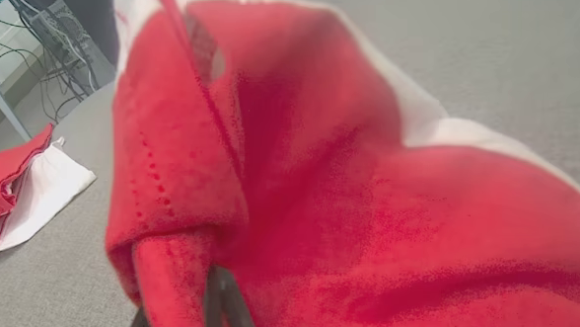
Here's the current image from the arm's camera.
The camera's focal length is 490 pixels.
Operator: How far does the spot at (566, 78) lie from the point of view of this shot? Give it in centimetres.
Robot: I'd say 24.8 cm.
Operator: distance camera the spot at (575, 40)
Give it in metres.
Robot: That's 0.268 m.
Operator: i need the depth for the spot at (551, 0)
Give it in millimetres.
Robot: Maybe 304 mm.
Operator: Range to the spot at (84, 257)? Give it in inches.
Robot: Approximately 12.4 in.
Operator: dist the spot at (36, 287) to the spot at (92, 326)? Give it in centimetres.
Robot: Estimated: 8.8 cm.
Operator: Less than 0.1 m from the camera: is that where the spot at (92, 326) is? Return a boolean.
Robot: false
